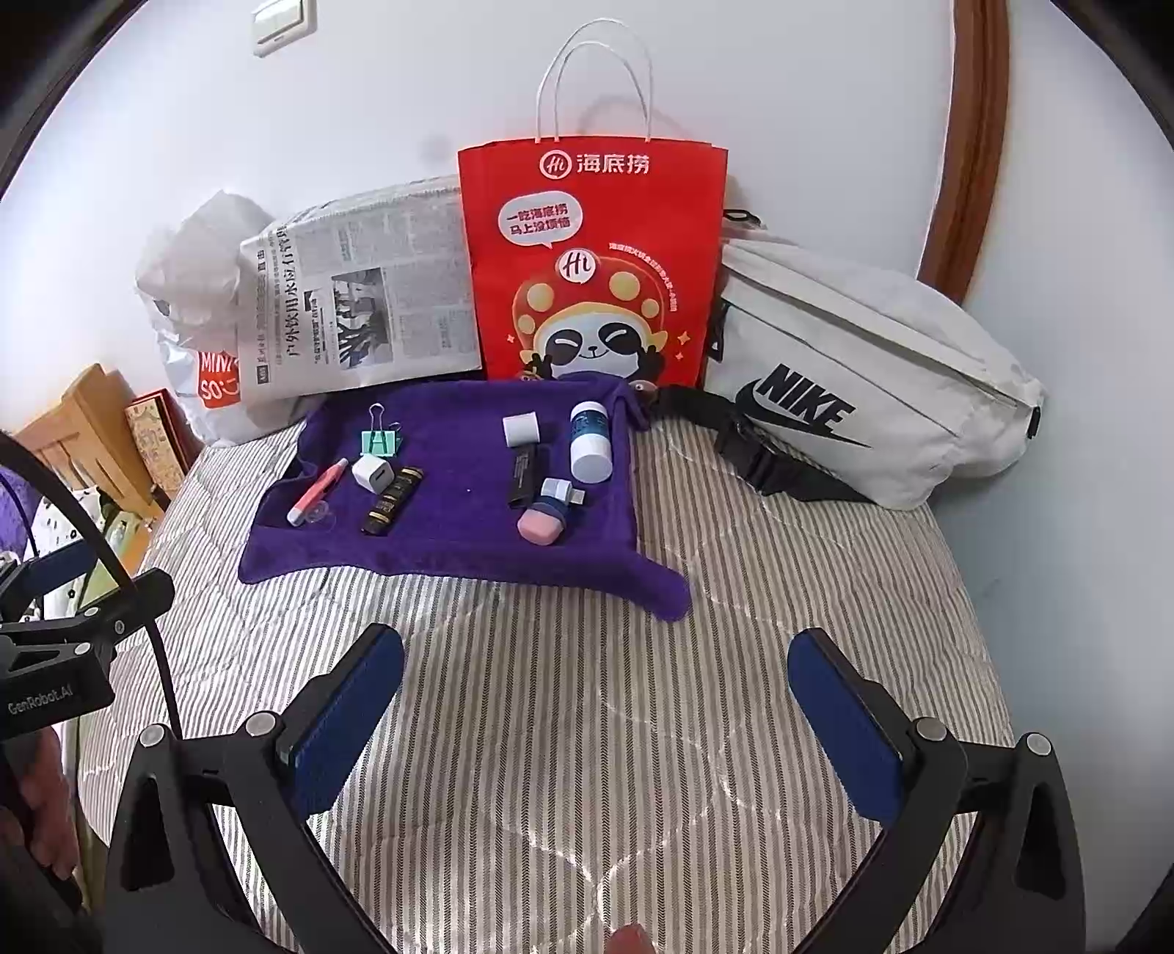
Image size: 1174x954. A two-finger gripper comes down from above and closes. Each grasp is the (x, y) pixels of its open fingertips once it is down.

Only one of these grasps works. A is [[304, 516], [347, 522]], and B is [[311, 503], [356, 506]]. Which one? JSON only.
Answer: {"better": "A", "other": "slips"}

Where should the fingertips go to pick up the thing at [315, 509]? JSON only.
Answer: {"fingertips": [[305, 536], [341, 509]]}

